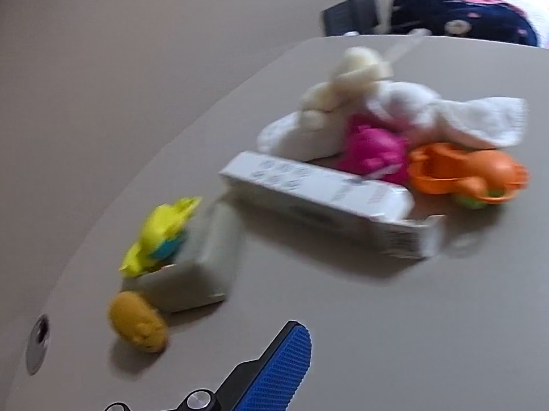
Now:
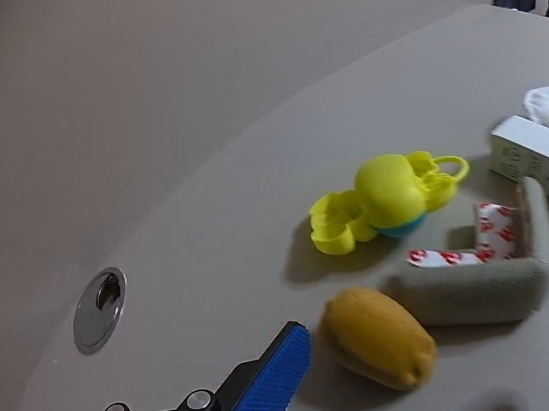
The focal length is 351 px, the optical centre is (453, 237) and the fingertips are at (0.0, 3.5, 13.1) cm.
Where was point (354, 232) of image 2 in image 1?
[139, 260]
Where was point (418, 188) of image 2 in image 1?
[165, 224]
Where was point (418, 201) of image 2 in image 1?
[159, 234]
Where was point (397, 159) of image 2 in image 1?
[157, 208]
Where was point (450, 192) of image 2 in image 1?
[180, 223]
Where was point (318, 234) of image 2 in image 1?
[125, 264]
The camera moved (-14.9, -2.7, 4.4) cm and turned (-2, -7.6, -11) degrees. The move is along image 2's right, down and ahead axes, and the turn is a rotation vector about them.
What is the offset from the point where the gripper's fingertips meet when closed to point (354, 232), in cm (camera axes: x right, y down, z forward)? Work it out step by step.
In image 1: (139, 260)
Lens distortion: too large to triangulate
Depth ≈ 15.3 cm
Right of the camera = (x - centre x) × depth / focal length = (354 - 453) × 15.3 / 351 = -4.3 cm
Down from the camera = (y - centre y) × depth / focal length = (232 - 237) × 15.3 / 351 = -0.2 cm
Offset = (right, down, depth) - fingertips = (-4.3, -0.2, 15.3) - (0.0, 3.5, 13.1) = (-4.3, -3.7, 2.2) cm
If I closed now, would that point be between the fingertips? no
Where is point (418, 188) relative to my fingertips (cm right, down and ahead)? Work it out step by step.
In image 1: (165, 224)
Lens distortion: too large to triangulate
Depth ≈ 15.1 cm
Right of the camera = (x - centre x) × depth / focal length = (418 - 453) × 15.1 / 351 = -1.5 cm
Down from the camera = (y - centre y) × depth / focal length = (188 - 237) × 15.1 / 351 = -2.1 cm
Offset = (right, down, depth) - fingertips = (-1.5, -2.1, 15.1) - (0.0, 3.5, 13.1) = (-1.5, -5.6, 2.0) cm
If I closed now, would that point be between the fingertips? no
